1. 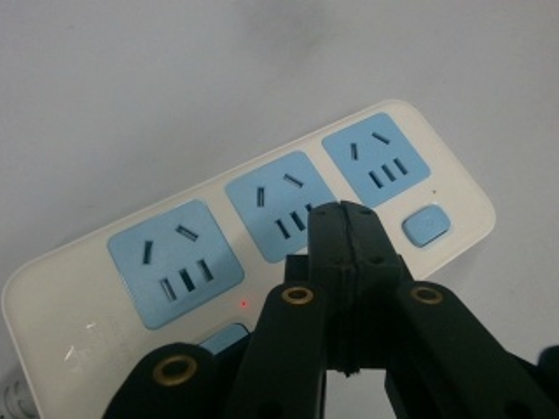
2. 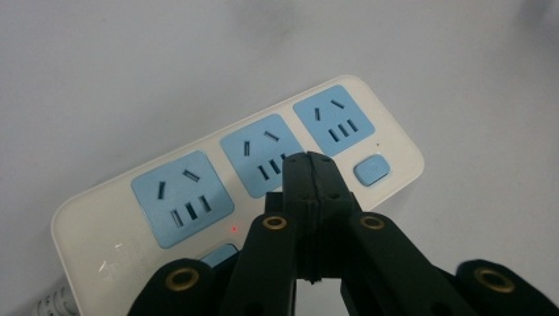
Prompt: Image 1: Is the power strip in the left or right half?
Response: left

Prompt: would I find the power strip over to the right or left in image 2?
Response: left

